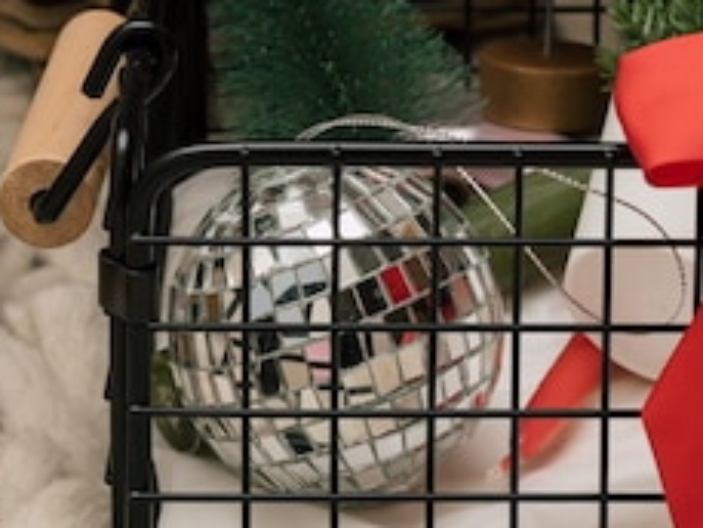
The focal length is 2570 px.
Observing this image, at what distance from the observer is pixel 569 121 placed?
80 centimetres

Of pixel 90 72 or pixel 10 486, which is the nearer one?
pixel 90 72

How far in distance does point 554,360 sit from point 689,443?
12 centimetres

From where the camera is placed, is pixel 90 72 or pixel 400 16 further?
pixel 400 16

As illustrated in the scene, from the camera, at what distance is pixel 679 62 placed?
611 millimetres

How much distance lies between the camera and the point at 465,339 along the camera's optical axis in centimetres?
67

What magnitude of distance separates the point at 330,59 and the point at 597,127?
0.09 m

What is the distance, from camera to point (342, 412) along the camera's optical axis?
63 cm

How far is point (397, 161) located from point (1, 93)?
0.45 m

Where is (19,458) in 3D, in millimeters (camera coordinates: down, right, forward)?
(59, -100, 782)

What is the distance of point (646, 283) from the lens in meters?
0.68

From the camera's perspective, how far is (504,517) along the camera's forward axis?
670 millimetres

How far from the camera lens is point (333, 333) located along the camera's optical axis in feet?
2.07

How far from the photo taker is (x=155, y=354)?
72cm

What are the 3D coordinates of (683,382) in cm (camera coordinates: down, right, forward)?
(3, 8, 61)

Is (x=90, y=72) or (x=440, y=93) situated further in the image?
(x=440, y=93)

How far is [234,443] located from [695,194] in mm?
138

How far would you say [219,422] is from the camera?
0.67 m

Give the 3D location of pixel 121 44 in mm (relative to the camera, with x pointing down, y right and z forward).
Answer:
(-55, -57, 639)

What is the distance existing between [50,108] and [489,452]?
0.49 feet

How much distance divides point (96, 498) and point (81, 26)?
0.14 m
